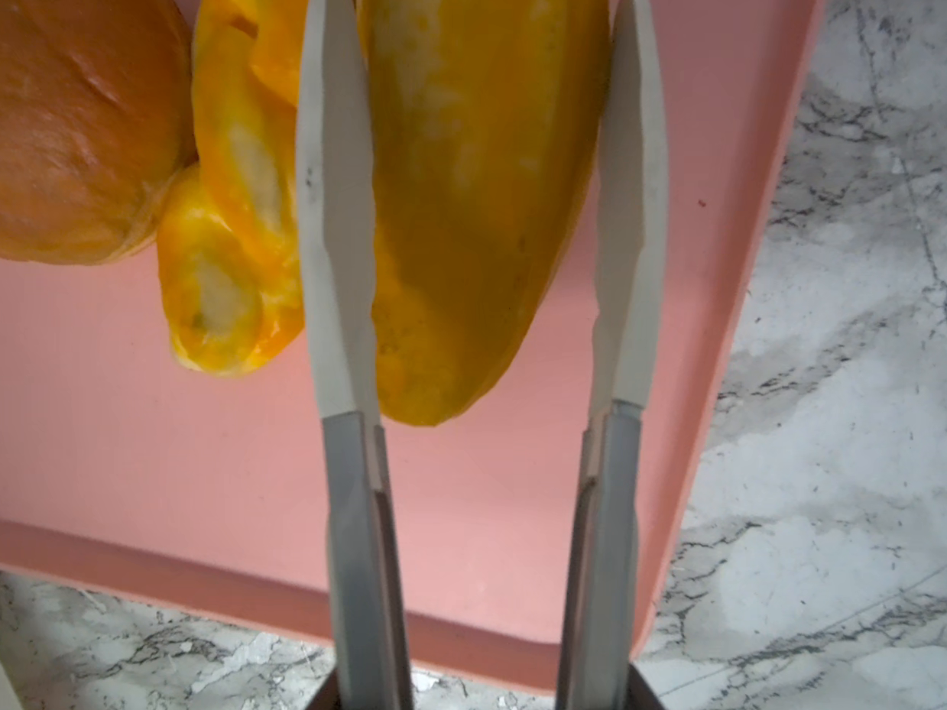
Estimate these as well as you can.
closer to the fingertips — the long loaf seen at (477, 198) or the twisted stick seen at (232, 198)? the long loaf
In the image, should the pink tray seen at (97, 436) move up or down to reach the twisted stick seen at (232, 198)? up
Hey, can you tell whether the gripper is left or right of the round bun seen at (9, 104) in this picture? right
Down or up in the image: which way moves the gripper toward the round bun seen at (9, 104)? up
